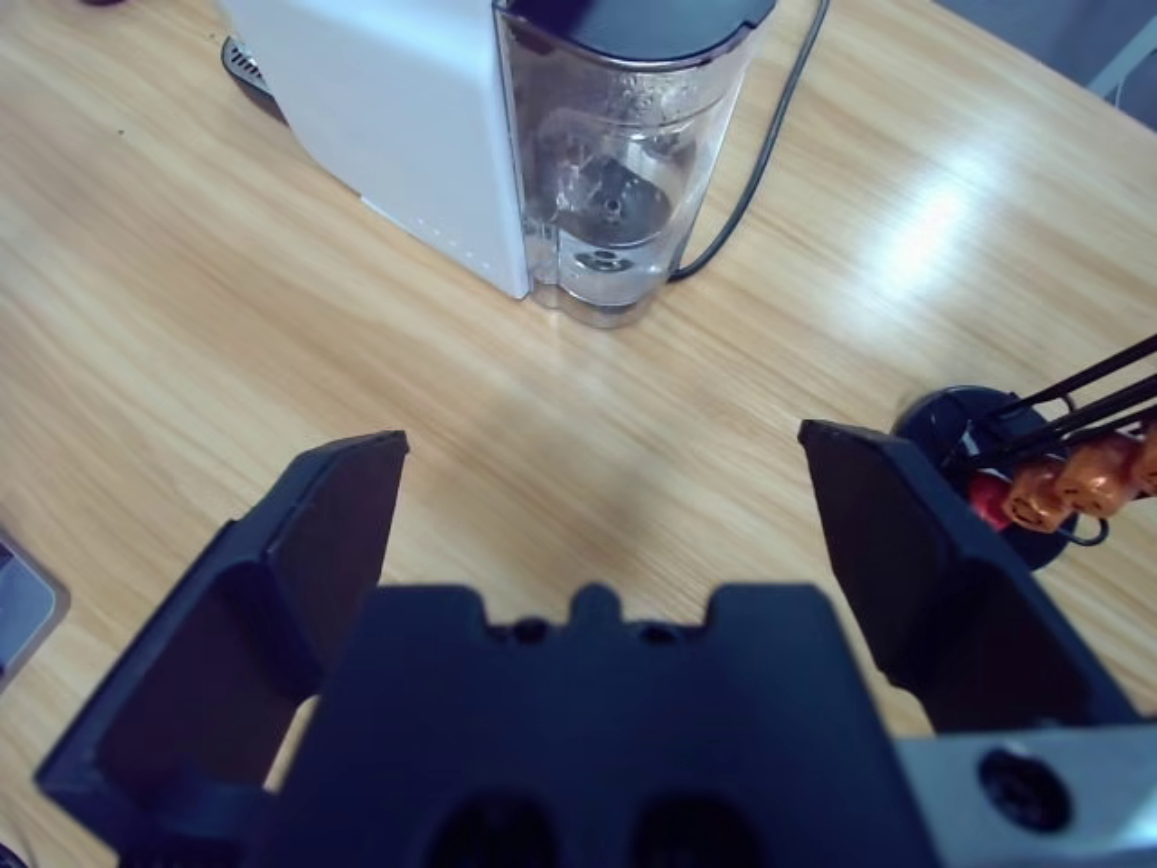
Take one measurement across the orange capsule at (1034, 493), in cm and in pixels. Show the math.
Physical size ~ 3.2 cm
Edges: (1030, 464), (1041, 532)
Apparent size = sqrt((1041 - 1030)**2 + (532 - 464)**2) = 69 px
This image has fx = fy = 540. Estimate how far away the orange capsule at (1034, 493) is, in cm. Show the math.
Depth = focal length * physical size / apparent size = 540 * 3.2 / 69 = 25.0 cm
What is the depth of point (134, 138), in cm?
34.8
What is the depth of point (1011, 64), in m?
0.409
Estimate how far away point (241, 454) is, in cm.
29.5
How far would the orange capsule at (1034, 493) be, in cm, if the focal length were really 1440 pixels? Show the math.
Depth = focal length * physical size / apparent size = 1440 * 3.2 / 69 = 66.8 cm
